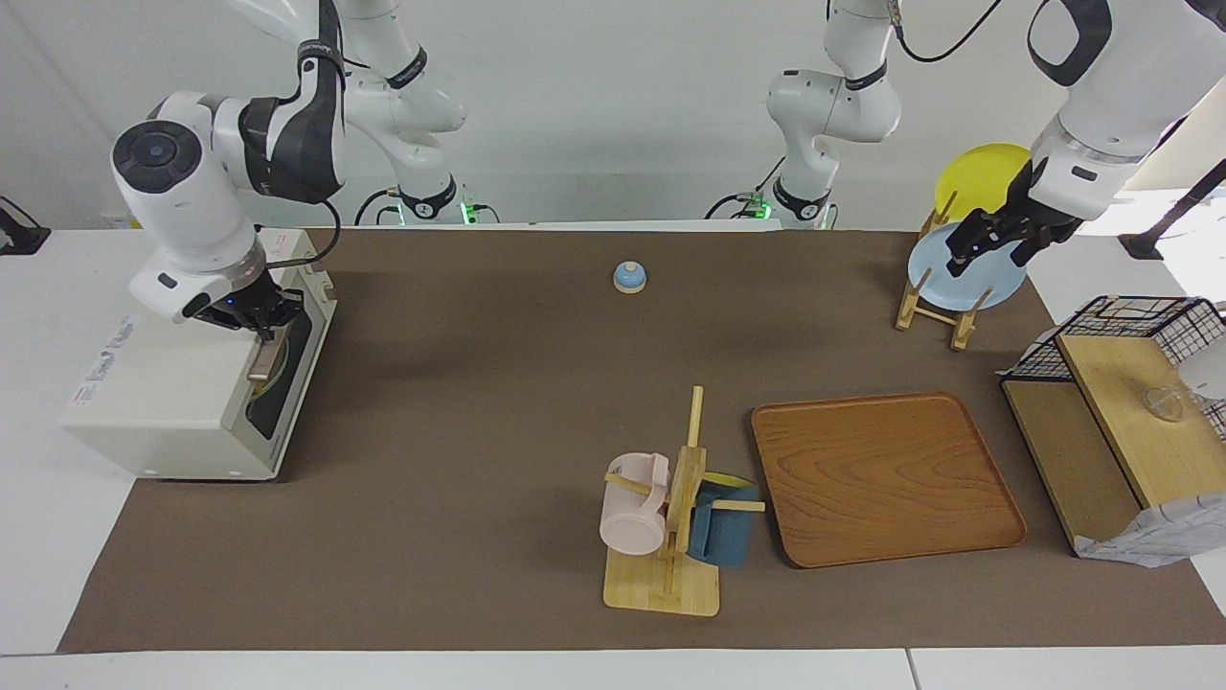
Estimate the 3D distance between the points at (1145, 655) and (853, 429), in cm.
46.0
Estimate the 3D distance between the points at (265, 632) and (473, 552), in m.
0.284
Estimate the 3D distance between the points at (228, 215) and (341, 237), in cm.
67.9
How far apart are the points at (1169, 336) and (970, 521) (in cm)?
41.8
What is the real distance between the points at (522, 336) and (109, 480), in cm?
66.9
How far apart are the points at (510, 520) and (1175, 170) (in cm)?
255.6
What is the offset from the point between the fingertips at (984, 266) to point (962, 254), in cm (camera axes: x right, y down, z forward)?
-6.5, -0.6, -6.3
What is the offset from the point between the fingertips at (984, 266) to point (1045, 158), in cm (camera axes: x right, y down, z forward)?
-5.0, -8.3, -17.5
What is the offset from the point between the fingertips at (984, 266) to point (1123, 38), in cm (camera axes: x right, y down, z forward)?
-3.5, -16.4, -24.6
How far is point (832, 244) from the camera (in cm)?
122.5
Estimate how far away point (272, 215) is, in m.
1.952
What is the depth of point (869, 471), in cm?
93.3
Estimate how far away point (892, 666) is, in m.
0.776
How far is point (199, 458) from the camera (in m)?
0.815
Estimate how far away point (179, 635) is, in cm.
78.5
